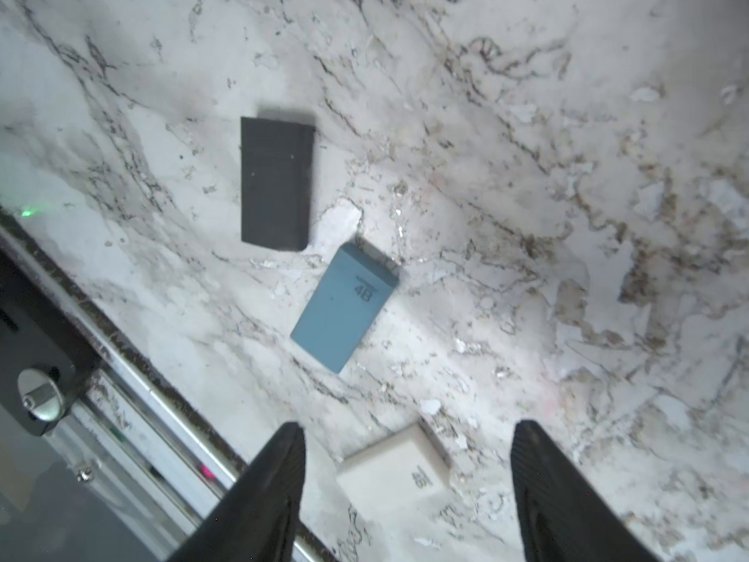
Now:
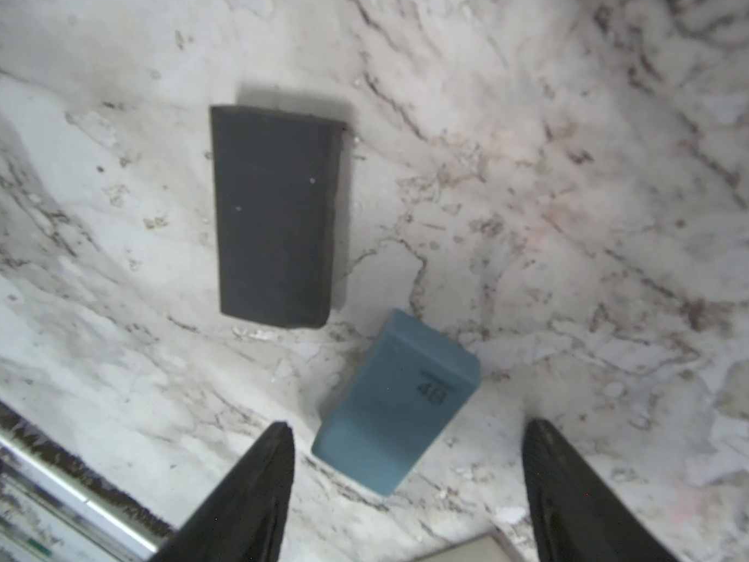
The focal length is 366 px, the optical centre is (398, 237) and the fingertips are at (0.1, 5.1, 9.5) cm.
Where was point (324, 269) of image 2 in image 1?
[302, 214]
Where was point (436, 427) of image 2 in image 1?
[368, 319]
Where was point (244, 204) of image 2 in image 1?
[256, 171]
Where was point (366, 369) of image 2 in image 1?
[325, 278]
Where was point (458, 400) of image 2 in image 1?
[380, 300]
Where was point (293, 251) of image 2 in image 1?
[282, 200]
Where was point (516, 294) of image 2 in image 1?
[418, 233]
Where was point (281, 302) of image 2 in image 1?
[275, 233]
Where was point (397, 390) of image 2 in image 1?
[342, 291]
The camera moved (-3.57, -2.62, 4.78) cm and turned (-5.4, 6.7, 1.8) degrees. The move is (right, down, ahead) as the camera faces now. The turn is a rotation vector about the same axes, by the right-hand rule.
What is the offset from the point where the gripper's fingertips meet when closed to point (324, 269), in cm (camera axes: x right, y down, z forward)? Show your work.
Same point in image 1: (302, 214)
Lens distortion: small
Without the rotation = (302, 214) rotated by (5.4, -6.7, -1.8) degrees = (252, 181)
Disparity in y = 181 − 269 = -88 px
Pixels from centre = 181 − 237 = -56 px
Depth = (focal length × move down − pixels from centre × move ahead) ÷ disparity = (366 × (-2.62) − (-56) × 4.78) ÷ (-88) = (-958.92 − (-267.68)) ÷ (-88) = -691.24 ÷ (-88) = 7.9 cm
Right of the camera = (x − centre x) × depth ÷ focal length = (324 − 398) × 7.9 ÷ 366 = -1.6 cm
Down from the camera = (y − centre y) × depth ÷ focal length = (269 − 237) × 7.9 ÷ 366 = 0.7 cm
From the fingertips = (right, down, depth) − fingertips = (-1.6, 0.7, 7.9) − (0.1, 5.1, 9.5) = (-1.7, -4.4, -1.6) cm
Would closing now pinch that exact spot? no
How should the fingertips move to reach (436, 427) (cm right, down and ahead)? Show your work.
Same point in image 1: (368, 319)
Lens distortion: small
Without the rotation = (368, 319) rotated by (5.4, -6.7, -1.8) degrees = (327, 286)
Disparity in y = 286 − 427 = -141 px
Pixels from centre = 286 − 237 = 49 px
Depth = (focal length × move down − pixels from centre × move ahead) ÷ disparity = (366 × (-2.62) − 49 × 4.78) ÷ (-141) = (-958.92 − 234.22) ÷ (-141) = -1193.14 ÷ (-141) = 8.5 cm
Right of the camera ≈ 0.9 cm
Down from the camera ≈ 4.1 cm
From the fingertips = (right, down, depth) − fingertips = (0.9, 4.1, 8.5) − (0.1, 5.1, 9.5) = (0.8, -1.0, -1.0) cm
Would closing now pinch that exact spot? maybe
